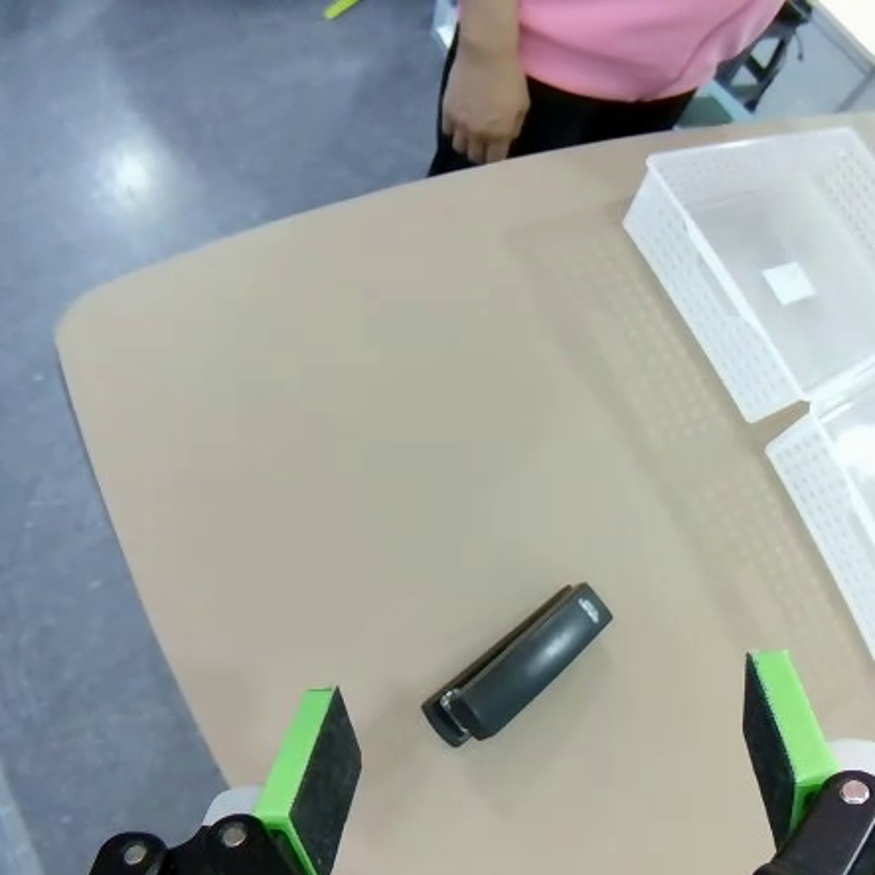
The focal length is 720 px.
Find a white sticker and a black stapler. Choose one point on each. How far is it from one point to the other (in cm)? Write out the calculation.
White sticker: pixel (791, 285), depth: about 58.7 cm
Black stapler: pixel (475, 706), depth: about 35.7 cm
Offset across the image: about 40.2 cm
Depth offset = 58.7 - 35.7 = 23.0 cm
Straight-line distance = sqrt(offset across the image^2 + depth offset^2) = sqrt(40.2^2 + 23.0^2) = 46.3 cm
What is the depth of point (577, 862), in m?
0.40
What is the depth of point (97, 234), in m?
1.39
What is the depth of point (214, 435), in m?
0.42
